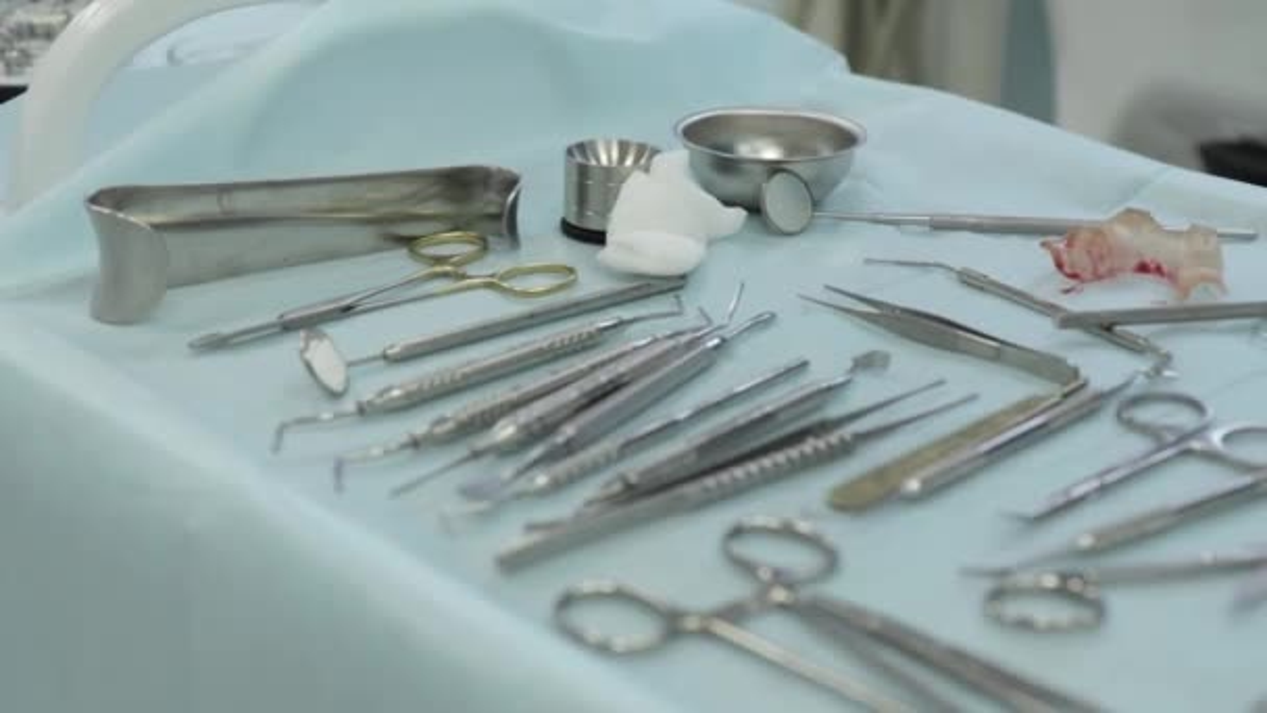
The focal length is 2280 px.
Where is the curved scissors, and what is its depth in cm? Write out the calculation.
Location: (440, 269)
Edges: (190, 345), (569, 265)
Size in pixels = √((569 − 190)² + (345 − 265)²) = 387 px
Physical size ≈ 12.0 cm
Depth = focal length × physical size / size in pixels = 2280 × 12.0 / 387 = 70.7 cm
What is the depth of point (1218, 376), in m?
0.649
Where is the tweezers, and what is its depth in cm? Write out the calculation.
Location: (953, 336)
Edges: (803, 294), (1080, 376)
Size in pixels = √((1080 − 803)² + (376 − 294)²) = 289 px
Physical size ≈ 8.3 cm
Depth = focal length × physical size / size in pixels = 2280 × 8.3 / 289 = 65.5 cm
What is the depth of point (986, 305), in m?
0.699
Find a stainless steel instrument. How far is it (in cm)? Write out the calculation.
Location: (799, 213)
Edges: (761, 205), (1257, 238)
Size in pixels = √((1257 − 761)² + (238 − 205)²) = 497 px
Physical size ≈ 16.2 cm
Depth = focal length × physical size / size in pixels = 2280 × 16.2 / 497 = 74.3 cm
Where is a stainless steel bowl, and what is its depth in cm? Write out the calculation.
Location: (767, 151)
Edges: (688, 151), (865, 138)
Size in pixels = √((865 − 688)² + (151 − 138)²) = 177 px
Physical size ≈ 6.1 cm
Depth = focal length × physical size / size in pixels = 2280 × 6.1 / 177 = 78.6 cm
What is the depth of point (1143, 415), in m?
0.623
